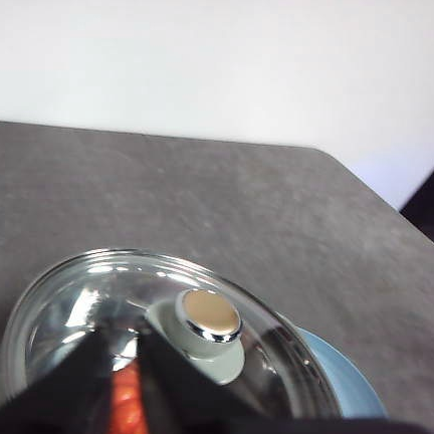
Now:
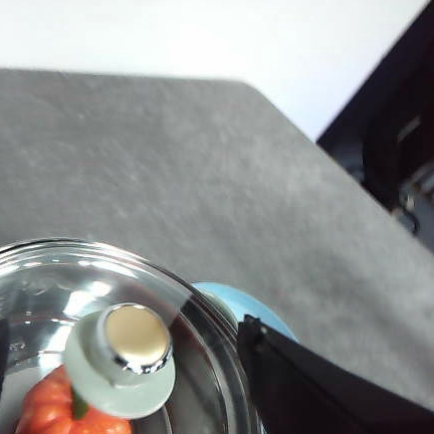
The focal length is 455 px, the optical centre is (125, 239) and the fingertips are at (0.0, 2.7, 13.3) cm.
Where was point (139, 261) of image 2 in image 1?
[211, 276]
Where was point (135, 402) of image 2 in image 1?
[207, 372]
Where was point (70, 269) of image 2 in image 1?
[149, 282]
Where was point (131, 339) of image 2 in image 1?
[205, 314]
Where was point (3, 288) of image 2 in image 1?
[93, 288]
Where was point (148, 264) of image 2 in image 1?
[219, 278]
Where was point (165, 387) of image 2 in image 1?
[235, 363]
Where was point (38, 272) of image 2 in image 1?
[121, 280]
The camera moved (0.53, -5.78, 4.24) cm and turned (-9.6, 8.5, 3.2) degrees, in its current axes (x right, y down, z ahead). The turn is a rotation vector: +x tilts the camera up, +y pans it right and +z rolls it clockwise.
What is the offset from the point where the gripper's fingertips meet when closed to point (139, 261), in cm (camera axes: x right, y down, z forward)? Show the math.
In image 1: (211, 276)
Lens distortion: small
With the camera's turn undone = (211, 276) rotated by (9.6, -8.5, -3.2) degrees = (142, 197)
Shift in y = 197 − 261 = -64 px
Pixels from centre = 197 − 239 = -42 px
Depth = (focal length × move down − pixels from centre × move ahead) / shift = (455 × (-5.78) − (-42) × 4.24) / (-64) = (-2629.9 − (-178.08)) / (-64) = -2451.82 / (-64) = 38.3 cm
Right of the camera = (x − centre x) × depth / focal length = (139 − 125) × 38.3 / 455 = 1.2 cm
Down from the camera = (y − centre y) × depth / focal length = (261 − 239) × 38.3 / 455 = 1.9 cm
From the fingertips = (right, down, depth) − fingertips = (1.2, 1.9, 38.3) − (0.0, 2.7, 13.3) = (1.2, -0.8, 25.0) cm
Would closing now pinch that exact spot? no
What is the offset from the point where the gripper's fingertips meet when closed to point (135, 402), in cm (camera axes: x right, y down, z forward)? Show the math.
In image 1: (207, 372)
Lens distortion: small
With the camera's turn undone = (207, 372) rotated by (9.6, -8.5, -3.2) degrees = (142, 288)
Shift in y = 288 − 402 = -114 px
Pixels from centre = 288 − 239 = 49 px
Depth = (focal length × move down − pixels from centre × move ahead) / shift = (455 × (-5.78) − 49 × 4.24) / (-114) = (-2629.9 − 207.76) / (-114) = -2837.66 / (-114) = 24.9 cm
Right of the camera = (x − centre x) × depth / focal length = (135 − 125) × 24.9 / 455 = 0.5 cm
Down from the camera = (y − centre y) × depth / focal length = (402 − 239) × 24.9 / 455 = 8.9 cm
From the fingertips = (right, down, depth) − fingertips = (0.5, 8.9, 24.9) − (0.0, 2.7, 13.3) = (0.5, 6.2, 11.6) cm
Would closing now pinch that exact spot? no
